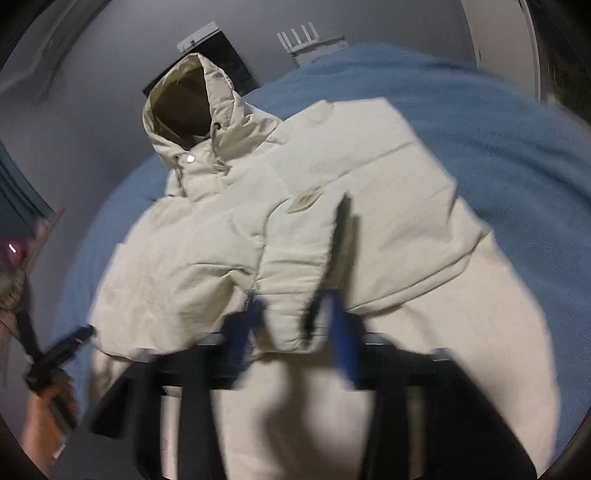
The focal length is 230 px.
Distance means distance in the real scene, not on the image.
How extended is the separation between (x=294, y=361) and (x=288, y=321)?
0.049 meters

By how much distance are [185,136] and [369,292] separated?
495 mm

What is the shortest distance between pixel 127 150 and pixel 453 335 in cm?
229.3

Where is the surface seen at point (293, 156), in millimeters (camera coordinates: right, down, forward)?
(1, -92, 237)

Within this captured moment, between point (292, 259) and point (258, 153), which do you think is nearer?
point (292, 259)

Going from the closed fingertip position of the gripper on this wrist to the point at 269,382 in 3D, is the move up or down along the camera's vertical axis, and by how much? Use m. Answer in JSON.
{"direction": "down", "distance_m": 0.062}

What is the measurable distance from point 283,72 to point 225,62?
40.7cm

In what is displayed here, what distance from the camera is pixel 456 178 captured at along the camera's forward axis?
165 mm

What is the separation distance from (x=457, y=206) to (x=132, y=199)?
80.0 cm

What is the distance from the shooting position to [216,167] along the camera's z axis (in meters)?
0.323

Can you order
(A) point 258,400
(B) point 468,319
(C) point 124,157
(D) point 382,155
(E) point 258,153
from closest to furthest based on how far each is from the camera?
(B) point 468,319
(A) point 258,400
(D) point 382,155
(E) point 258,153
(C) point 124,157

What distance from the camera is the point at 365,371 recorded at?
0.064 metres

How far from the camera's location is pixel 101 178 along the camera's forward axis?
1.552 m

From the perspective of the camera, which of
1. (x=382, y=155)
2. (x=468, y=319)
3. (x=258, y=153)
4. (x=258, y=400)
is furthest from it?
(x=258, y=153)

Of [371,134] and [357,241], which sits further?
[371,134]

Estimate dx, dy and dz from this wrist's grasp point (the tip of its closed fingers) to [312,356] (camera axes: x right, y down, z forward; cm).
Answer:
(1.2, 4.0, 0.8)

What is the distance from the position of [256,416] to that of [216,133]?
1.122 feet

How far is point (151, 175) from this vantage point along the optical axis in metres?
0.630

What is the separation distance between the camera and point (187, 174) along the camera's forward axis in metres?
0.340

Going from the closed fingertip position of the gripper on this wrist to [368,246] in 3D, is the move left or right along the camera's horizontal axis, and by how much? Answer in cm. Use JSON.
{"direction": "right", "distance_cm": 5.3}

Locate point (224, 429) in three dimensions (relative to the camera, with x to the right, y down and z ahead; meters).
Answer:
(-0.051, 0.140, 0.120)

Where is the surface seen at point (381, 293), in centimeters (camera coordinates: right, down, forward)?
(5.8, 3.5, 14.0)

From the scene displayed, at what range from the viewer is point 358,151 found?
20.4cm

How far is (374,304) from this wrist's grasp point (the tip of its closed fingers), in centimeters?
5.4

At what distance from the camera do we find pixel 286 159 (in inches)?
9.40

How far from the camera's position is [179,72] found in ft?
1.070

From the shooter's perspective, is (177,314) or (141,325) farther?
(141,325)
